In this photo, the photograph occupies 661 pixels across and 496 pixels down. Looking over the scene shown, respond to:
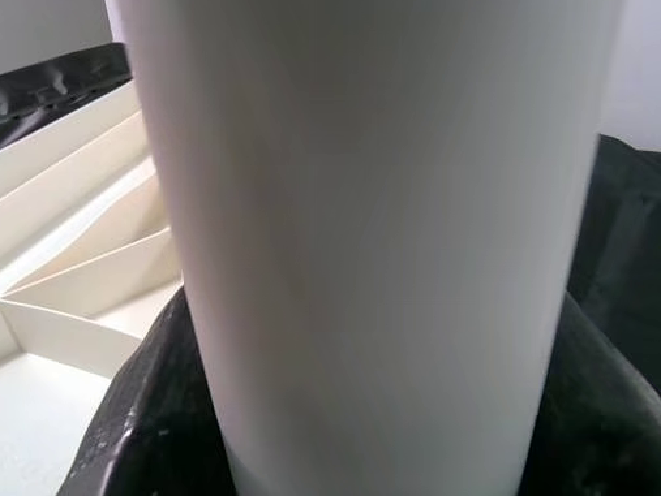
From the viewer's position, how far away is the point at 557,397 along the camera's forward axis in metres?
0.060

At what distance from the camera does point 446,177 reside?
0.050 m

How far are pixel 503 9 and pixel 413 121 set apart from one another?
0.012 metres

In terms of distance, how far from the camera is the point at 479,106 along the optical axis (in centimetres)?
4.7

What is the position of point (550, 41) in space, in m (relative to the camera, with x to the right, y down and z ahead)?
(0.020, -0.019, 0.047)

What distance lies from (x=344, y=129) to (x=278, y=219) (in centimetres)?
1.2

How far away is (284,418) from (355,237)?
2.0 centimetres

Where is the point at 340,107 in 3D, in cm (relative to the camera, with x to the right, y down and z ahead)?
(0.1, -1.3, 4.6)

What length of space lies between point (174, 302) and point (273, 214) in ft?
0.099

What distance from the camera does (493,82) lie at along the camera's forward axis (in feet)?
0.153

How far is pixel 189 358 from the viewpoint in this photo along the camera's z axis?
64 millimetres

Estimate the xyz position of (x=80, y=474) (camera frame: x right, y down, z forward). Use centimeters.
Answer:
(-2.7, 2.4, 5.7)

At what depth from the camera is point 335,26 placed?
0.043 meters

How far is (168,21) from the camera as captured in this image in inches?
1.89

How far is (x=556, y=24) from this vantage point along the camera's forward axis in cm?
4.6

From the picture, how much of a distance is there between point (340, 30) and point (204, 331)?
35 millimetres

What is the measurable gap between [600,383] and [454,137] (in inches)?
1.33

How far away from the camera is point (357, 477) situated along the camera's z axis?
56mm
